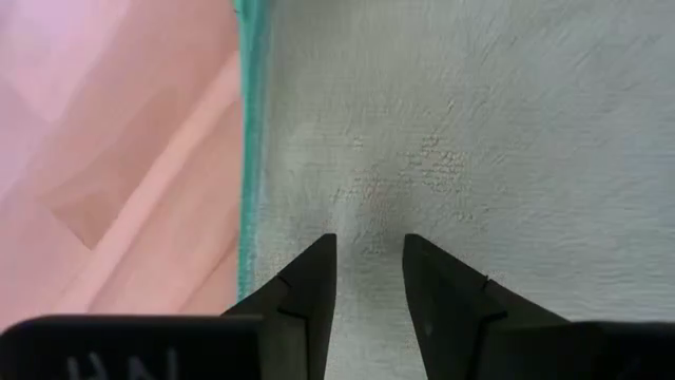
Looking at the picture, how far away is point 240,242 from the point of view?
12.8cm

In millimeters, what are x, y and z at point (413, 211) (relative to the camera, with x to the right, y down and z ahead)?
(25, 6, 115)

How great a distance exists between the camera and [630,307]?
10.3 cm

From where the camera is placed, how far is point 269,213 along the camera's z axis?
4.92 inches

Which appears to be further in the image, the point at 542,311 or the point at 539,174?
the point at 539,174

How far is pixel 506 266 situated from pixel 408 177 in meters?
0.043

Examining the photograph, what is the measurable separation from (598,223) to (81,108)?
0.637 feet

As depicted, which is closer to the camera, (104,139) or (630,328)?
(630,328)

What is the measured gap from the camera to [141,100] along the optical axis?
0.133m

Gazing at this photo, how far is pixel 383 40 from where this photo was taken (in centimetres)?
11.3

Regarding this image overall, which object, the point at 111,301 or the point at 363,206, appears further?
the point at 111,301

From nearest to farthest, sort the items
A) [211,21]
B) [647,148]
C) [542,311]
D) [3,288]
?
[542,311] < [647,148] < [211,21] < [3,288]

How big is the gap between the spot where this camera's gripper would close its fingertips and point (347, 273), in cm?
1.6

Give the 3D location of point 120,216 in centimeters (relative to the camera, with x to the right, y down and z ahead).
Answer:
(-9.0, 1.0, 13.9)

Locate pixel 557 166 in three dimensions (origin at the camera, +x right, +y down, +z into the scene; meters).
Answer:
(0.067, -0.008, 0.105)

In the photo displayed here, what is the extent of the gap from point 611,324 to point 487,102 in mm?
86

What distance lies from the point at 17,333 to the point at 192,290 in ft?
0.349

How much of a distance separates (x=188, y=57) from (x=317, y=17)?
0.052 meters

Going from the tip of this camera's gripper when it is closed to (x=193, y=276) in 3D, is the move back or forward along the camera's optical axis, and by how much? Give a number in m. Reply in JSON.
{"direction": "forward", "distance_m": 0.024}

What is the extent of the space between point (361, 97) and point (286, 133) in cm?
2.9

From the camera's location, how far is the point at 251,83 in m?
0.123

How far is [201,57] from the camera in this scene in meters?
0.127

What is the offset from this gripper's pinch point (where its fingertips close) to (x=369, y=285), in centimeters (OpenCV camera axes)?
(0.0, 1.3, 1.0)

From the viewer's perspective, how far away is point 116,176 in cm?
13.8

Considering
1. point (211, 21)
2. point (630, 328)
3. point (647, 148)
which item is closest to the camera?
point (630, 328)

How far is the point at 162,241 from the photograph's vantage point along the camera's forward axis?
5.33 inches

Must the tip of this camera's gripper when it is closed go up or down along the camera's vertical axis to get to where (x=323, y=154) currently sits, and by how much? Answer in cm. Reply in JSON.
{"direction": "up", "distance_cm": 3.3}
